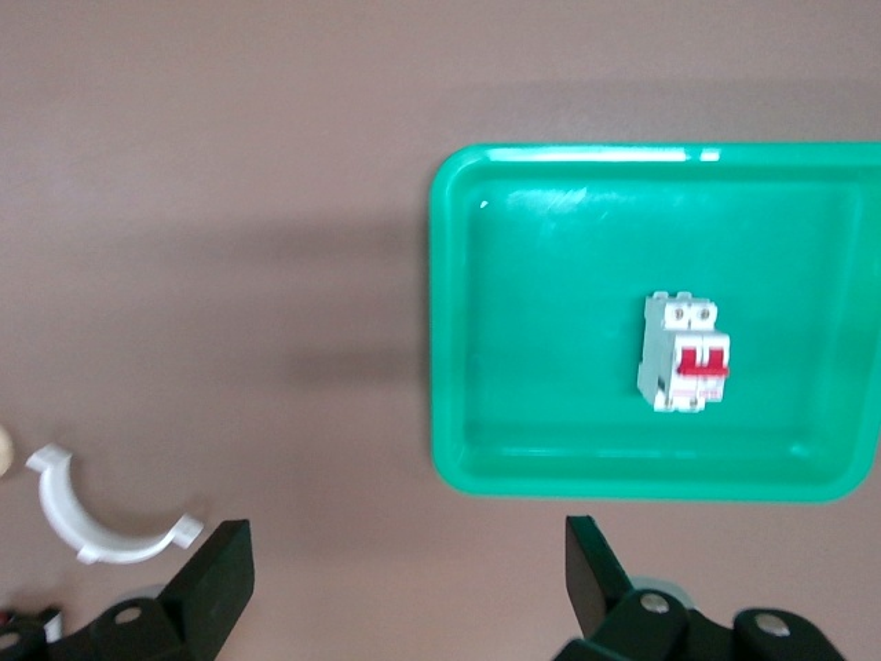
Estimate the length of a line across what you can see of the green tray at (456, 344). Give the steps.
Real size ≈ 26.5 cm
Edge pixels: (655, 143), (655, 499)
Size in pixels = 499 − 143 = 356 px
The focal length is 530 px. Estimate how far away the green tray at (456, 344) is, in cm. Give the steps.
Depth = focal length × real size ÷ size in pixels = 530 × 26.5 ÷ 356 = 39.5 cm
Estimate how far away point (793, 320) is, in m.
0.40
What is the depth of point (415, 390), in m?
0.43
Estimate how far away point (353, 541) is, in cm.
47.2
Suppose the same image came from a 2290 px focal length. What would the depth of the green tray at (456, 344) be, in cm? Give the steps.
Depth = focal length × real size ÷ size in pixels = 2290 × 26.5 ÷ 356 = 170.5 cm
